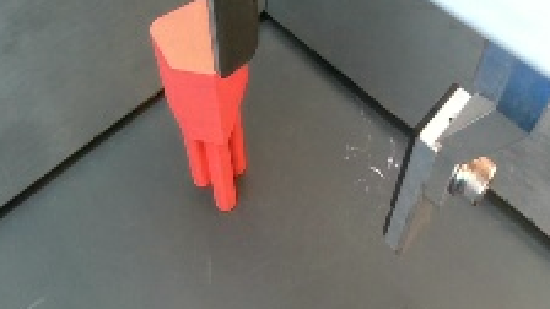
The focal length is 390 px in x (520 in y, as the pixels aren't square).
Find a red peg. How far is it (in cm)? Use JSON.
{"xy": [205, 104], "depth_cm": 21.7}
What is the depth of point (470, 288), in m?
0.257
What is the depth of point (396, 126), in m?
0.326
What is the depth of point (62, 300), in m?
0.255
